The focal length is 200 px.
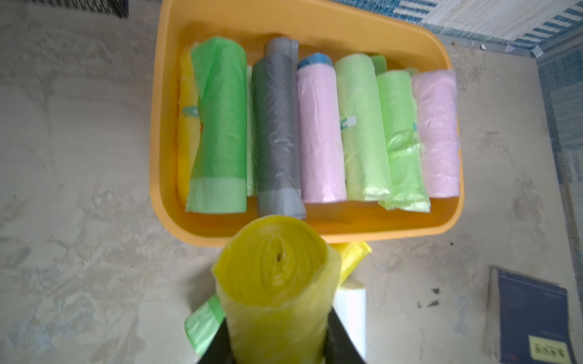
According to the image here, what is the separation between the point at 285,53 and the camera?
0.736 feet

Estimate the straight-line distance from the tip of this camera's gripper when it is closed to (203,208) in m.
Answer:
0.099

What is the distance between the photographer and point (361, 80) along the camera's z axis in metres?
0.215

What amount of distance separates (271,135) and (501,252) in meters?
0.458

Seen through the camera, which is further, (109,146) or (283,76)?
(109,146)

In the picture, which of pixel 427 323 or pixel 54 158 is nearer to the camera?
pixel 54 158

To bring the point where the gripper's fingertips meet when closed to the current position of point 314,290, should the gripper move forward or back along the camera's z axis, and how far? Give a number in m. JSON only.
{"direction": "back", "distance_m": 0.034}

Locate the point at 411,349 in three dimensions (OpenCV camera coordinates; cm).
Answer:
(18.7, 23.3, 29.2)

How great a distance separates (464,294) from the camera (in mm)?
326

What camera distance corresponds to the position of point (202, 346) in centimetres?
19.4

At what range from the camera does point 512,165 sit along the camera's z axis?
0.388 meters

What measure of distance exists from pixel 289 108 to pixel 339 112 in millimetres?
59

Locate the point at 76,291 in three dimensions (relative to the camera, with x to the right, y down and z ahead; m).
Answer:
(-0.202, 0.106, 0.200)

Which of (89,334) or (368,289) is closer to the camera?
(89,334)

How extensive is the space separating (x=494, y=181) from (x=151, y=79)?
0.572m

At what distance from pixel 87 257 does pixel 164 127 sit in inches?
5.90

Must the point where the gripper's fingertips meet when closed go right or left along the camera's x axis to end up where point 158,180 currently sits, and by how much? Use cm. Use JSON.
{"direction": "left", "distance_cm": 10.3}

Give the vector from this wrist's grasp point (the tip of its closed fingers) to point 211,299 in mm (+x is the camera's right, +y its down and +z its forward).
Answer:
(-71, 67, 111)

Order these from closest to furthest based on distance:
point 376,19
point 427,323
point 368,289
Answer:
point 376,19 → point 368,289 → point 427,323

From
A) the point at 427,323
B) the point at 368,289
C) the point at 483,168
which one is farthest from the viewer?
the point at 483,168

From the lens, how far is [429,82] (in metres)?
0.230

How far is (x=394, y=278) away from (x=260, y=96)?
0.296m

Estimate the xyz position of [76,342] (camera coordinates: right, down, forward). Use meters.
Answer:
(-0.198, 0.151, 0.197)

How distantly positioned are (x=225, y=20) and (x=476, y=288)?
520mm

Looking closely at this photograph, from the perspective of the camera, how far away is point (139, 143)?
9.15 inches

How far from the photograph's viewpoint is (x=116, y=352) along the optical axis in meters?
0.205

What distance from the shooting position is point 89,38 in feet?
0.764
